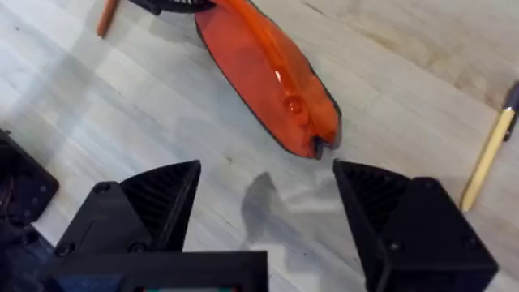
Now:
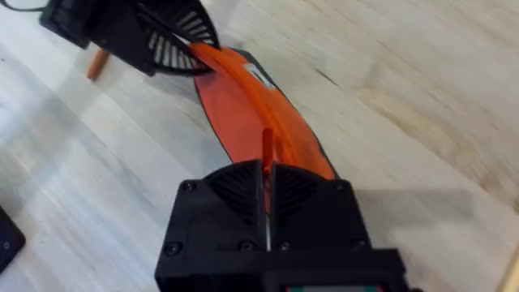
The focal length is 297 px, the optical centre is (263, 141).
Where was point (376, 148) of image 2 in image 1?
[363, 65]
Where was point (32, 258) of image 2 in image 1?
[66, 199]
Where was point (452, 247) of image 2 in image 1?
[435, 142]
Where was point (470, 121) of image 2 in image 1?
[445, 31]
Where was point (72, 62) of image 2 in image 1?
[82, 23]
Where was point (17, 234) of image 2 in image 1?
[51, 179]
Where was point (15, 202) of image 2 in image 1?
[45, 153]
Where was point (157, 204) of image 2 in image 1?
[172, 139]
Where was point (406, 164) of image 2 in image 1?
[390, 76]
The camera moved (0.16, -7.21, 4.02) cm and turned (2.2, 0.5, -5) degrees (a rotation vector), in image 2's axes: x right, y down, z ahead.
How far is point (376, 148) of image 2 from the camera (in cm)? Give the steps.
Same point in image 1: (363, 65)
Lens distortion: small
Without the rotation = (363, 65) rotated by (-2.2, -0.5, 5) degrees = (365, 86)
Disparity in y = 86 − 148 = -62 px
Pixels from centre = 86 − 141 = -55 px
Depth = (focal length × move down − pixels from centre × move ahead) ÷ disparity = (297 × (-7.21) − (-55) × 4.02) ÷ (-62) = (-2141.37 − (-221.1)) ÷ (-62) = -1920.27 ÷ (-62) = 31.0 cm
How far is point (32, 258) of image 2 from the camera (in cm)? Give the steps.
Same point in image 1: (66, 199)
Lens distortion: small
Without the rotation = (66, 199) rotated by (-2.2, -0.5, 5) degrees = (56, 193)
Disparity in y = 193 − 258 = -65 px
Pixels from centre = 193 − 141 = 52 px
Depth = (focal length × move down − pixels from centre × move ahead) ÷ disparity = (297 × (-7.21) − 52 × 4.02) ÷ (-65) = (-2141.37 − 209.04) ÷ (-65) = -2350.41 ÷ (-65) = 36.2 cm
